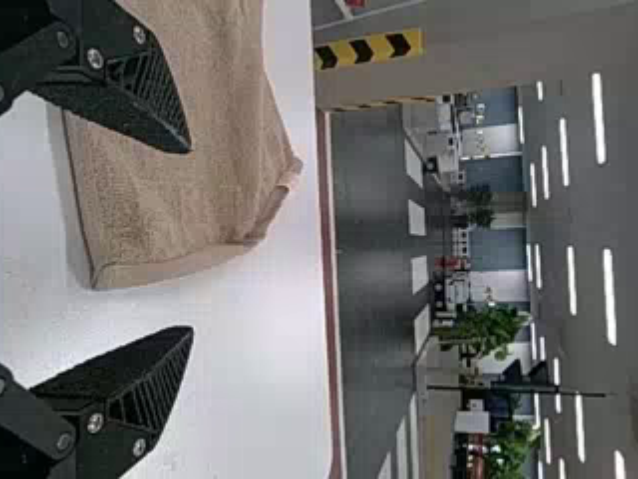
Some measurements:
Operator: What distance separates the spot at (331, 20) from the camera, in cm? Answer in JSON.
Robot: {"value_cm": 216.2}
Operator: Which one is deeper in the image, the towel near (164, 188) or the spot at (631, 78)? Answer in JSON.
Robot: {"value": "spot at (631, 78)"}
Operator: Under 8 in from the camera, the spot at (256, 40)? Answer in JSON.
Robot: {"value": false}
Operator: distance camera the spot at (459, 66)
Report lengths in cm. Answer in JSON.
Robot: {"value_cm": 229.5}
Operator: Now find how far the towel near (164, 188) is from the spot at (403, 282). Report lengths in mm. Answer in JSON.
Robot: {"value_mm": 5713}
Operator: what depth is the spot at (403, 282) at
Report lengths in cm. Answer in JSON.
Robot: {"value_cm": 584.3}
